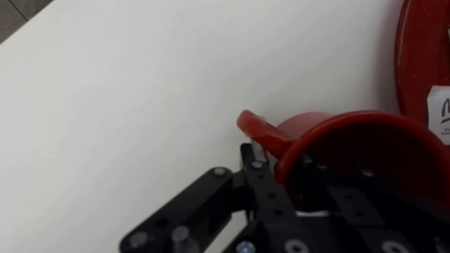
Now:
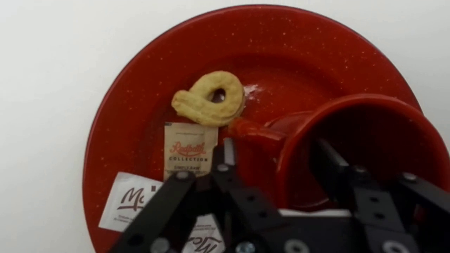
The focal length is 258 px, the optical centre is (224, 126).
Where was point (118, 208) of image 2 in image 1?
[441, 122]
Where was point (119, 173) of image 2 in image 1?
[432, 87]
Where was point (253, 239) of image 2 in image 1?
on the gripper
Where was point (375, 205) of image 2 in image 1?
on the gripper
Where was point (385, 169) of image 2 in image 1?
out of view
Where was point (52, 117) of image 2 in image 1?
[331, 58]
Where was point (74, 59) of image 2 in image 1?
out of view
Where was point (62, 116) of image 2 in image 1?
[340, 54]
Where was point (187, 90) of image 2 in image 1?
out of view
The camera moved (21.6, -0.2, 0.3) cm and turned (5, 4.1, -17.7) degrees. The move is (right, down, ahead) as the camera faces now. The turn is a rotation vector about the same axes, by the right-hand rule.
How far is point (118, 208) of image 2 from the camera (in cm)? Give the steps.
Same point in image 1: (441, 122)
Lens distortion: small
With the camera's turn undone = (441, 122) rotated by (-5, -4.1, 17.7) degrees = (402, 205)
Parallax in x = 402 - 118 = 284 px
Pixels from centre = 402 - 224 = 178 px
Depth = (focal length * move right - pixels from centre * move ahead) / parallax = (258 * 21.6 - 178 * 0.3) / 284 = (5572.8 - 53.4) / 284 = 5519.4 / 284 = 19.4 cm
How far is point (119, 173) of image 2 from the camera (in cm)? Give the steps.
Same point in image 1: (432, 87)
Lens distortion: small
With the camera's turn undone = (432, 87) rotated by (-5, -4.1, 17.7) degrees = (402, 170)
Parallax in x = 402 - 119 = 283 px
Pixels from centre = 402 - 224 = 178 px
Depth = (focal length * move right - pixels from centre * move ahead) / parallax = (258 * 21.6 - 178 * 0.3) / 283 = (5572.8 - 53.4) / 283 = 5519.4 / 283 = 19.5 cm
